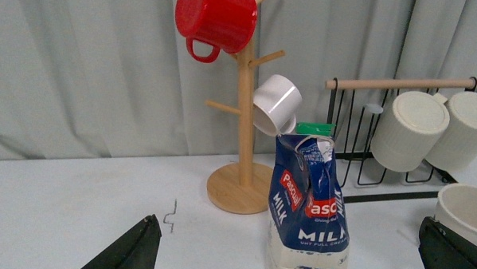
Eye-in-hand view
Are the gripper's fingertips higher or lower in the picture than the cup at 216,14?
lower
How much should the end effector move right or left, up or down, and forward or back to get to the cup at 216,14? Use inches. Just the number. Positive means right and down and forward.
-1.9, -1.1, +11.3
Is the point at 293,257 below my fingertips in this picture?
yes
